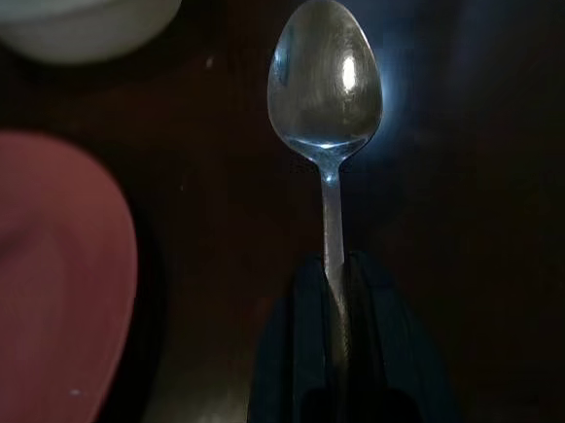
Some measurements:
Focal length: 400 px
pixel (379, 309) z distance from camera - 3.1 in.
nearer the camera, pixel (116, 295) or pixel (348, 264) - Pixel (348, 264).
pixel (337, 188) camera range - 5.0 in.
